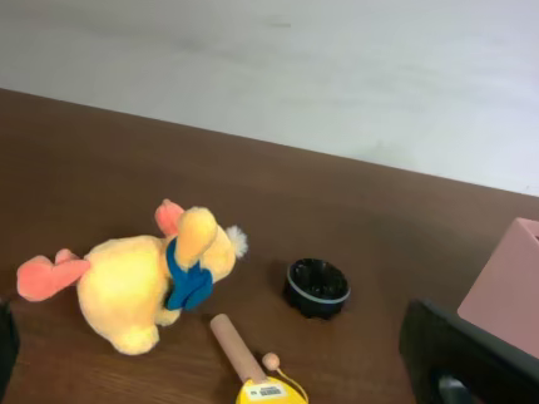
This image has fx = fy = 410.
Measured from the fingertips in the gripper frame, the wooden handle lies 1.9 centimetres right, 15.7 centimetres down and 12.4 centimetres forward.
Centering the tool tip on the yellow plush duck calls for a sideways translation of 4.4 centimetres left.
Projected onto the approach axis, the distance from the fingertips to the yellow plush duck comes to 14.0 centimetres.
